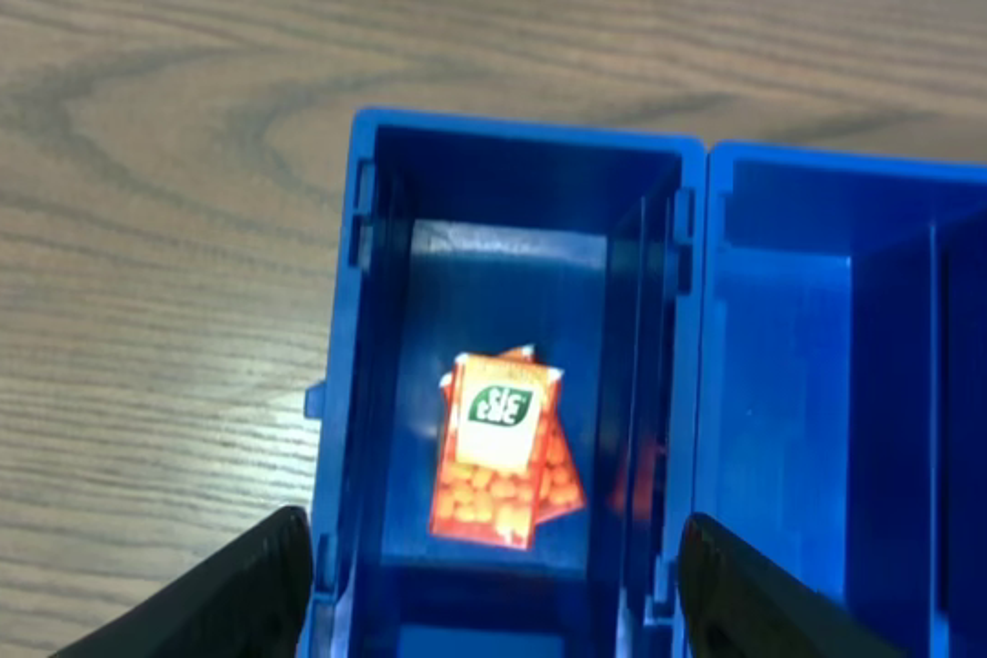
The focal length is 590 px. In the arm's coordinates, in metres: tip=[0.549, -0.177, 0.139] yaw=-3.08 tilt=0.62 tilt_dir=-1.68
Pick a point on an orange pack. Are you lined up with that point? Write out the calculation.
Orange pack: at (499, 459)
Spot straight below the gripper: (466, 483)
Error right in the image: about 0.010 m
Error up in the image: about 0.007 m
Image right, in the arm's axes = (cos(yaw), sin(yaw)) = (cos(-3.08), sin(-3.08)) = (-0.998, -0.062)
Image up, in the arm's axes = (-sin(yaw), cos(yaw)) = (0.062, -0.998)
Move = error right * image right + error up * image up = 0.010 * (-0.998, -0.062) + 0.007 * (0.062, -0.998) = (-0.010, -0.008) m
Target = tip + move = (0.549, -0.177) + (-0.010, -0.008) = (0.539, -0.185) m
Length of the move = sqrt((-0.010)^2 + (-0.008)^2) = 0.013 m
Lined up (within 0.02 m)? 0.013 < 0.02, so yes
